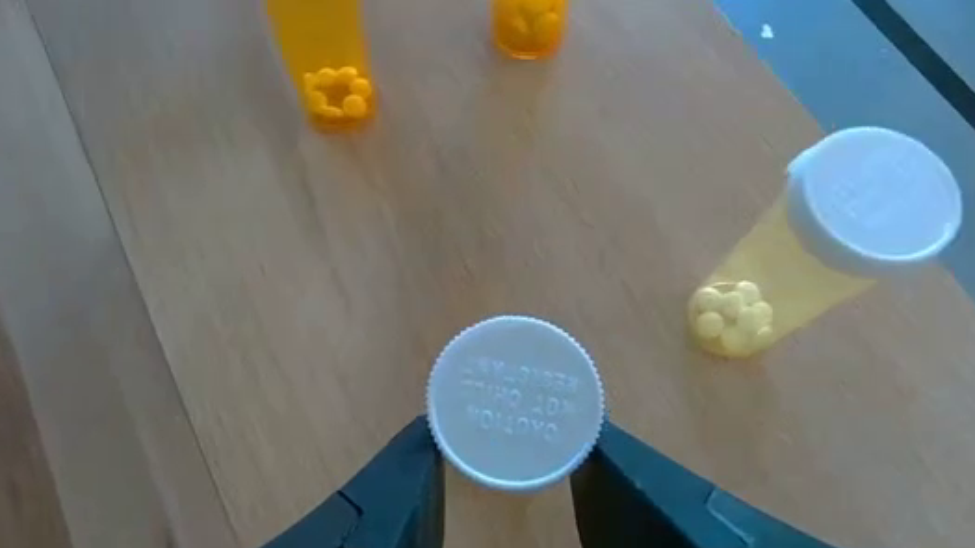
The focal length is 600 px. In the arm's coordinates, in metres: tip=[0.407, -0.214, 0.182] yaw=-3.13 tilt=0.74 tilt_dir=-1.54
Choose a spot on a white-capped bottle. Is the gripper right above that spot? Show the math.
White-capped bottle: at (515, 402)
Where the gripper would land: (515, 436)
Error right in the picture ≈ -0.001 m
Error up in the picture ≈ 0.001 m
Picture right, in the arm's axes = (cos(yaw), sin(yaw)) = (cos(-3.13), sin(-3.13)) = (-1.000, -0.012)
Picture up, in the arm's axes = (-sin(yaw), cos(yaw)) = (0.012, -1.000)
Move = error right × picture right + error up × picture up = -0.001 × (-1.000, -0.012) + 0.001 × (0.012, -1.000) = (0.001, -0.001) m
New position = tip + move = (0.407, -0.214) + (0.001, -0.001) = (0.408, -0.215) m
Length of the move = √(0.001² + (-0.001)²) = 0.001 m
Lined up (within 0.02 m)? 0.001 < 0.02, so yes
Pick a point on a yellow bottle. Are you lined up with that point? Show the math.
Yellow bottle: at (827, 236)
Where the gripper would land: (515, 436)
Error right in the picture ≈ 0.050 m
Error up in the picture ≈ 0.028 m
Picture right, in the arm's axes = (cos(yaw), sin(yaw)) = (cos(-3.13), sin(-3.13)) = (-1.000, -0.012)
Picture up, in the arm's axes = (-sin(yaw), cos(yaw)) = (0.012, -1.000)
Move = error right × picture right + error up × picture up = 0.050 × (-1.000, -0.012) + 0.028 × (0.012, -1.000) = (-0.050, -0.029) m
New position = tip + move = (0.407, -0.214) + (-0.050, -0.029) = (0.357, -0.243) m
Length of the move = √((-0.050)² + (-0.029)²) = 0.058 m
Lined up (within 0.02 m)? 0.058 ≥ 0.02, so no
